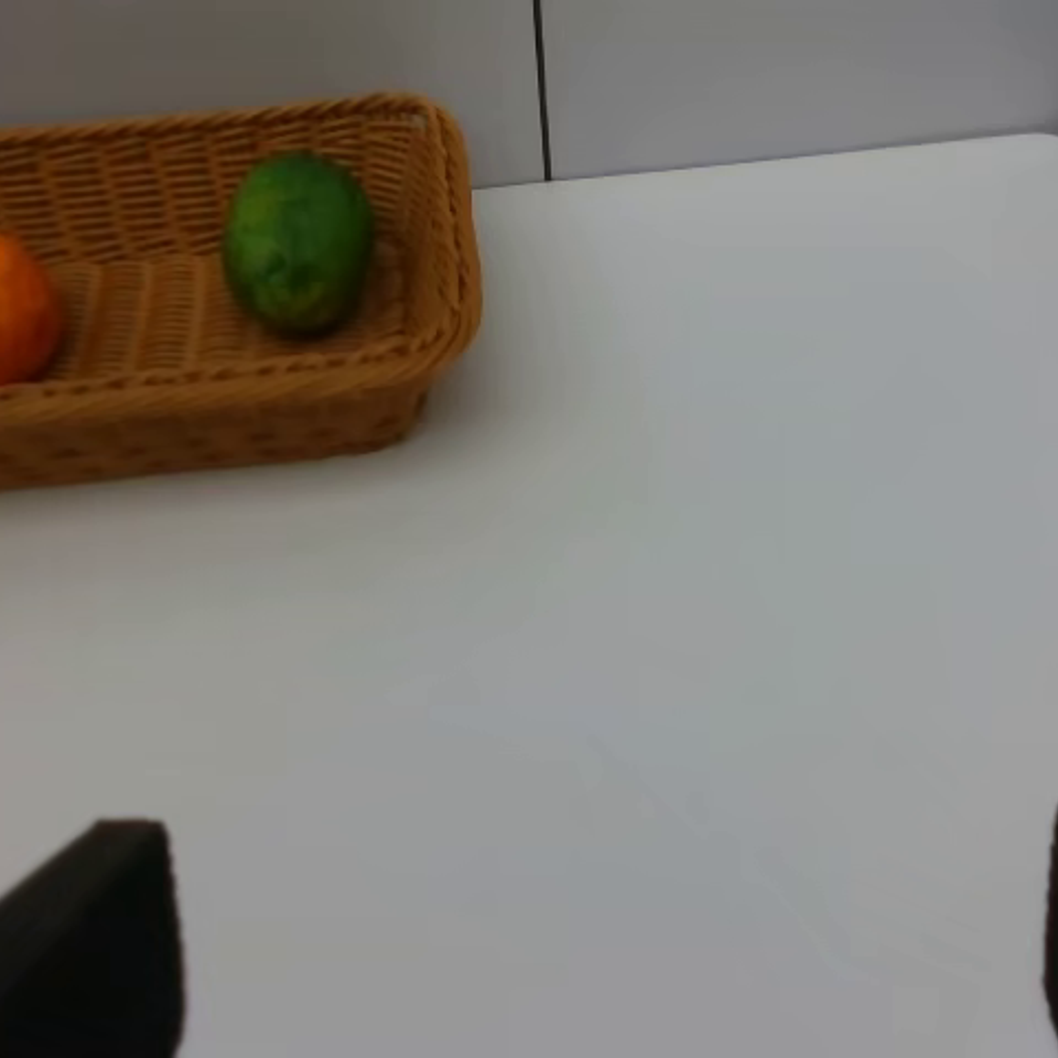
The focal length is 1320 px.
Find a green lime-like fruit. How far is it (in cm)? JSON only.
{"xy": [296, 252], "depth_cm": 48.9}
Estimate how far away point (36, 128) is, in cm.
53.8
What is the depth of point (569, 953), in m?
0.363
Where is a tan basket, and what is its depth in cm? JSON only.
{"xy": [164, 380], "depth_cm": 44.8}
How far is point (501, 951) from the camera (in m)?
0.365
